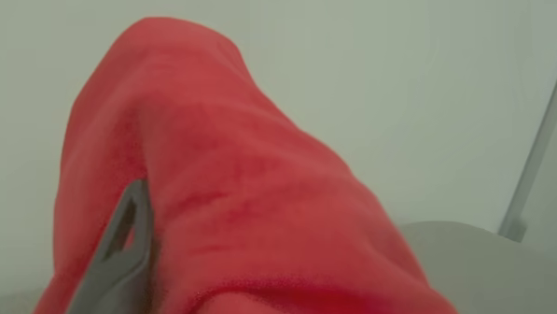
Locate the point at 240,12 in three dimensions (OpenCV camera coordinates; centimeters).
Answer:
(-4.2, -15.6, 50.4)

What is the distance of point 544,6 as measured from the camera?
845 mm

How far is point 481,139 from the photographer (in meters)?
0.889

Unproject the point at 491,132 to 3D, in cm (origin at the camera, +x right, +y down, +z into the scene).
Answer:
(37.2, -4.3, 89.8)

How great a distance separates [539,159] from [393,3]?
1.686 ft

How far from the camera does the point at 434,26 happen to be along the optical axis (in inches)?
27.39

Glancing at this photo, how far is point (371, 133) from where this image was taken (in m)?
0.699

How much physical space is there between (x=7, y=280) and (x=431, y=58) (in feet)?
2.103

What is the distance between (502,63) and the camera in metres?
0.842

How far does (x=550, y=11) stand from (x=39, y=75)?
0.825 m

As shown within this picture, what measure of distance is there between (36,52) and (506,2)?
694 millimetres

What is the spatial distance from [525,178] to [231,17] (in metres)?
0.719

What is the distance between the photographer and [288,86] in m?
0.582

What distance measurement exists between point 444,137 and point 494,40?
166 millimetres

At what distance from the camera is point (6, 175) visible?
41.7cm

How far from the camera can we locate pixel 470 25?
745 mm

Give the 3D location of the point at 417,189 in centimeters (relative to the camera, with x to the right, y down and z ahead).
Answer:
(23.0, 5.5, 82.9)

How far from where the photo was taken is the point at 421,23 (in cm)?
67.6
